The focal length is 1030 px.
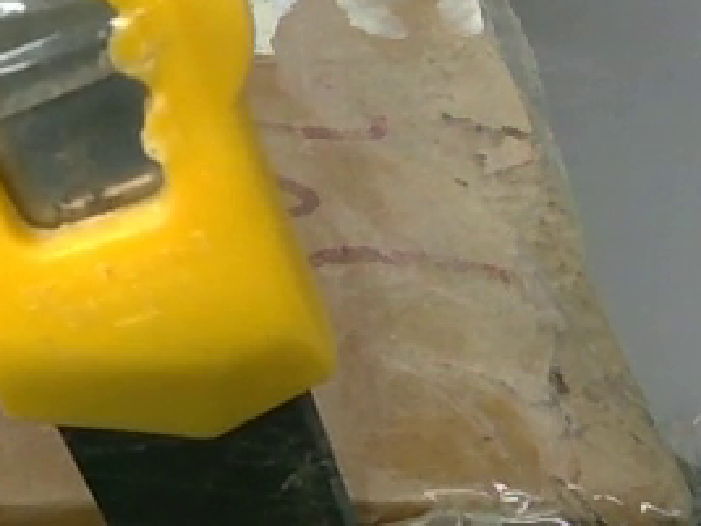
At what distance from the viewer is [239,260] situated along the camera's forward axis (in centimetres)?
6.2

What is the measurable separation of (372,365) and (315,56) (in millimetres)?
58

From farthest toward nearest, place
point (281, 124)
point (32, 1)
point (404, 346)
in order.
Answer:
point (281, 124) > point (404, 346) > point (32, 1)

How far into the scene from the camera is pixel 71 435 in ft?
0.231

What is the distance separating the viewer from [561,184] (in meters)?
0.111

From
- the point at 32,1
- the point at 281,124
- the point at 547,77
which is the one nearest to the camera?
the point at 32,1

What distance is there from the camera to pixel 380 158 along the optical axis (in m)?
0.114

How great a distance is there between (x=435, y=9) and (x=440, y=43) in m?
0.010

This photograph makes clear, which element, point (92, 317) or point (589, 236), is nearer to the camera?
point (92, 317)

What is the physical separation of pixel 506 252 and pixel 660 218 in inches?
7.44

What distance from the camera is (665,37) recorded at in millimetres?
268

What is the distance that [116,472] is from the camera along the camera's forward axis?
7.2 cm

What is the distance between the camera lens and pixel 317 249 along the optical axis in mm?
101

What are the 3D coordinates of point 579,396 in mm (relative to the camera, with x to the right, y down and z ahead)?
(19, 11, 88)

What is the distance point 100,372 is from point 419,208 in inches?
1.90

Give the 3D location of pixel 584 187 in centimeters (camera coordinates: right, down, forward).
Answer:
(6.2, -2.0, 28.4)

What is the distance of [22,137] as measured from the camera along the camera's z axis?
5.9 cm

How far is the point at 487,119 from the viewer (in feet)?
0.395

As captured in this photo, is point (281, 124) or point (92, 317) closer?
point (92, 317)

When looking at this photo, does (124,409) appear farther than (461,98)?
No

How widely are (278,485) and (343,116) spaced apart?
58 mm

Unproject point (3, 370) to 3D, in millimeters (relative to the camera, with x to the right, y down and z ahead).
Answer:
(-23, 7, 65)

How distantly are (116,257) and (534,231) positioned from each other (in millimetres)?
54
